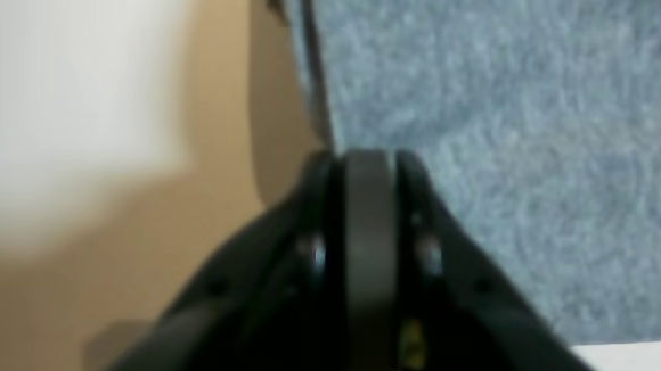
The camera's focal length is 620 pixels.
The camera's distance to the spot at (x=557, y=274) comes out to 15 cm.
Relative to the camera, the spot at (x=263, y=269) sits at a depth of 9 cm.
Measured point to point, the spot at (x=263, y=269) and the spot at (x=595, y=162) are 10 cm apart.
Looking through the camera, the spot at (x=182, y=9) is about 18 cm away.
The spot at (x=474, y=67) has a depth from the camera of 15 cm.
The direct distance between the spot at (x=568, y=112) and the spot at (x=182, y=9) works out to 11 cm.
